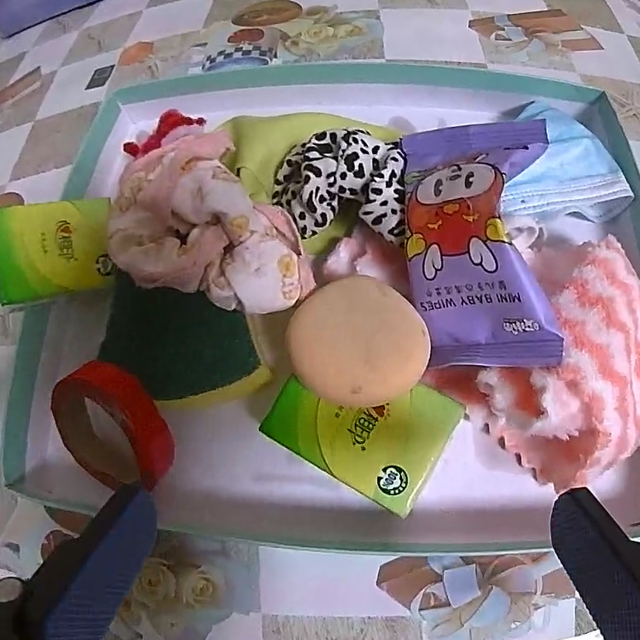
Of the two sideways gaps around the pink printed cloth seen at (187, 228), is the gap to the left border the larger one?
no
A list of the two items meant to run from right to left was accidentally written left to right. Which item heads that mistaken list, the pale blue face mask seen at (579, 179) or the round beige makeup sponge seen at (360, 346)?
the round beige makeup sponge
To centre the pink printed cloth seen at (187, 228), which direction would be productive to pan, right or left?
left
